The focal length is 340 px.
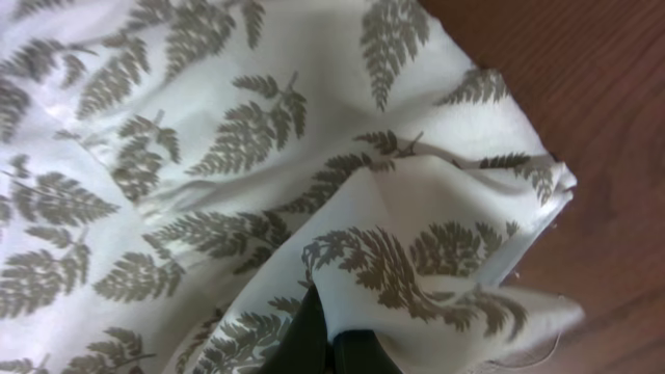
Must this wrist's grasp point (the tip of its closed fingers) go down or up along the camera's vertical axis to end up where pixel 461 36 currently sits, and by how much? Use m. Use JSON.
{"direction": "up", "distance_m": 0.125}

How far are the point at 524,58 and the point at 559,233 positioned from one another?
0.342 feet

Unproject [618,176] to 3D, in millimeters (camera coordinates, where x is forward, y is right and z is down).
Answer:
(189, 164, -5)

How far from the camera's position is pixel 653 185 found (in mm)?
186

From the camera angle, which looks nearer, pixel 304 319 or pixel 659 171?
pixel 304 319

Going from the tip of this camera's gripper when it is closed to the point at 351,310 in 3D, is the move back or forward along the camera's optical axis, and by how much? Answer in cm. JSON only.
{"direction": "back", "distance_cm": 2.1}

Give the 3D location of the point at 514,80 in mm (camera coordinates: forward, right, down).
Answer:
(198, 110, -62)

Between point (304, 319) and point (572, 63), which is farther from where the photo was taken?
point (572, 63)

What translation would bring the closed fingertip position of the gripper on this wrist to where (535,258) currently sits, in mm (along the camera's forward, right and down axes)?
(101, 121, 8)

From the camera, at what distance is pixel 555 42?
195 millimetres

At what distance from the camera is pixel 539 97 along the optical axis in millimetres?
196

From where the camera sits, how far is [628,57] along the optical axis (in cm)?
18.8

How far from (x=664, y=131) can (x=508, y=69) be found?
8.9 cm

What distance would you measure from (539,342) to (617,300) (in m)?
0.05

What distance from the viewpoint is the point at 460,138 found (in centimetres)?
18.8

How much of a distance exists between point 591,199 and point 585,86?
0.214 feet

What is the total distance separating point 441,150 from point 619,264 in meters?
0.12

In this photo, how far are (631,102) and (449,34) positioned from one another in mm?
108

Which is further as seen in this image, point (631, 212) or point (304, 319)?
point (631, 212)

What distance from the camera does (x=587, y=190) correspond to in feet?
0.63

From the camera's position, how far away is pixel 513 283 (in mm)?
197

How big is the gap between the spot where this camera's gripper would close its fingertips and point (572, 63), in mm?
201

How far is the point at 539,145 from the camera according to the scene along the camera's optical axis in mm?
188

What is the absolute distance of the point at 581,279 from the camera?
0.632ft

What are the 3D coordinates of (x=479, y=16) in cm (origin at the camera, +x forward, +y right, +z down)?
(20.2, 9.0, -10.2)
